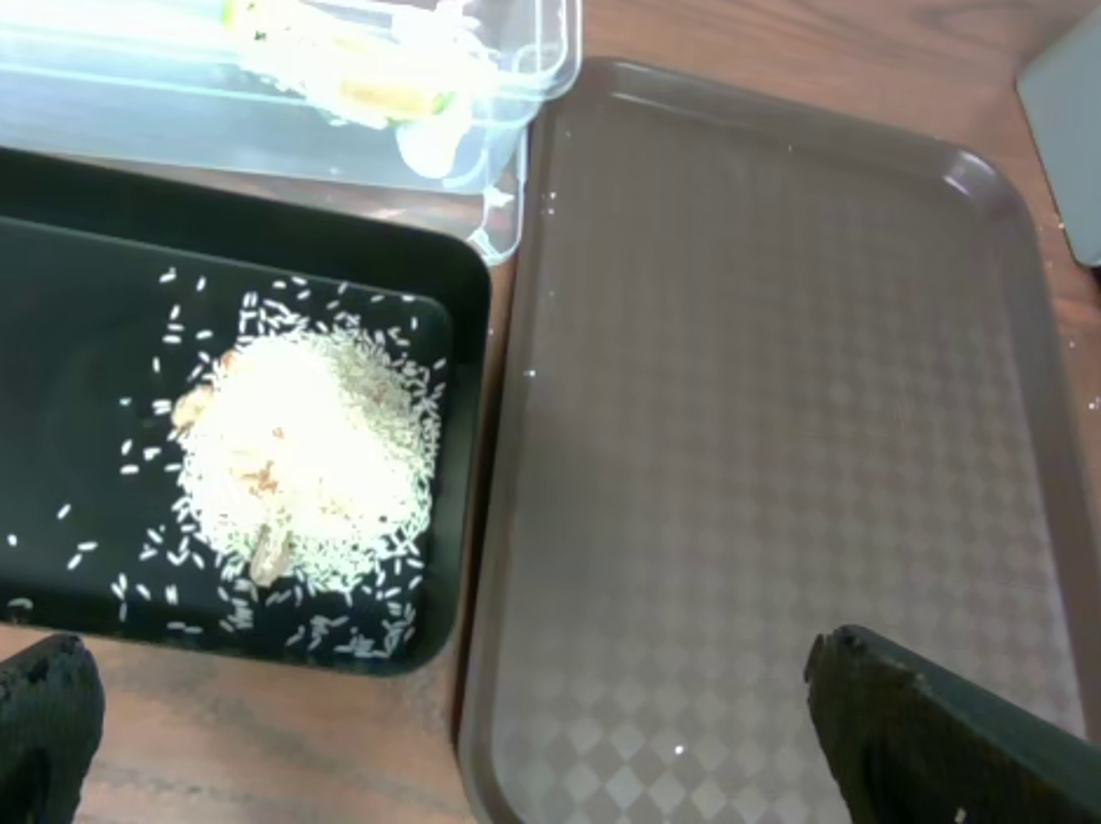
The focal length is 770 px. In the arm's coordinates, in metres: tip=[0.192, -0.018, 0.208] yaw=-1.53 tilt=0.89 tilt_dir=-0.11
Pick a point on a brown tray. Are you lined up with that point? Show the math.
Brown tray: pixel (789, 456)
Going straight down, the gripper lands at: (339, 716)
Gap right in the image ≈ 0.207 m
Gap up in the image ≈ 0.120 m
Image right, in the arm's axes = (cos(yaw), sin(yaw)) = (cos(-1.53), sin(-1.53)) = (0.041, -0.999)
Image up, in the arm's axes = (-sin(yaw), cos(yaw)) = (0.999, 0.041)
Move = gap right · image right + gap up · image up = 0.207 · (0.041, -0.999) + 0.120 · (0.999, 0.041) = (0.128, -0.202) m
New position = tip + move = (0.192, -0.018) + (0.128, -0.202) = (0.320, -0.220) m
Length of the move = √(0.128² + (-0.202)²) = 0.239 m
Lined up (within 0.02 m)? 0.239 ≥ 0.02, so no
